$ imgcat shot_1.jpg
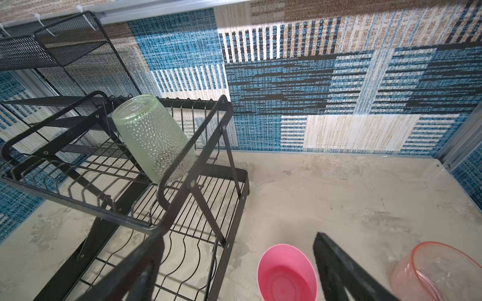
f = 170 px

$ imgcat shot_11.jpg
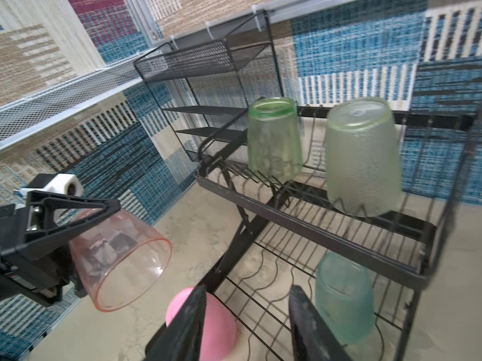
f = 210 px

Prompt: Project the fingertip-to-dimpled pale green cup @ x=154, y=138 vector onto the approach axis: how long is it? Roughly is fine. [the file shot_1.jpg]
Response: 13 centimeters or so.

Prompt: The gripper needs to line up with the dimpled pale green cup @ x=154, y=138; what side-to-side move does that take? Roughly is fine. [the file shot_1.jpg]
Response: 10 centimeters left, roughly.

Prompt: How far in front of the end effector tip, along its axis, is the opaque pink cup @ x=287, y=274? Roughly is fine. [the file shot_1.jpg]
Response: Roughly 12 centimeters ahead of the tips.

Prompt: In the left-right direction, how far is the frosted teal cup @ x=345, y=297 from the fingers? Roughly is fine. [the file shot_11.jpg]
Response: Maybe 11 centimeters right.

